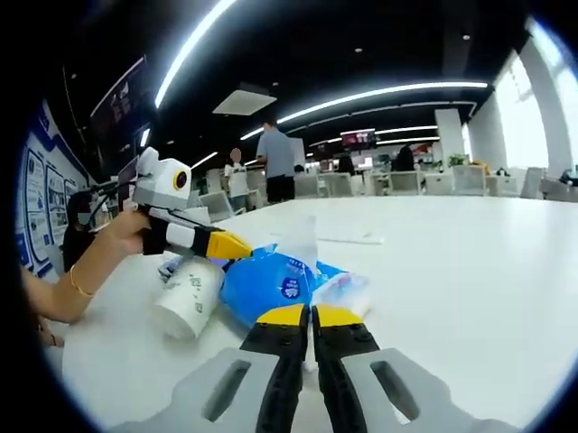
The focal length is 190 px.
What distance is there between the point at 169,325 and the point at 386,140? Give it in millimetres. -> Just about 5719 millimetres.
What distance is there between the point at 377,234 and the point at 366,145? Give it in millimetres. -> Just about 3576 millimetres.
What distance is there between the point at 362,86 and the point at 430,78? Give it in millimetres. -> Just about 1587 millimetres.
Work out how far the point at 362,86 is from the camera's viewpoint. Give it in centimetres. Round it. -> Somewhere near 333 centimetres.
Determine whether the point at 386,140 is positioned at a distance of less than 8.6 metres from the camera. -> Yes
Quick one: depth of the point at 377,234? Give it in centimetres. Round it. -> Estimated at 39 centimetres.
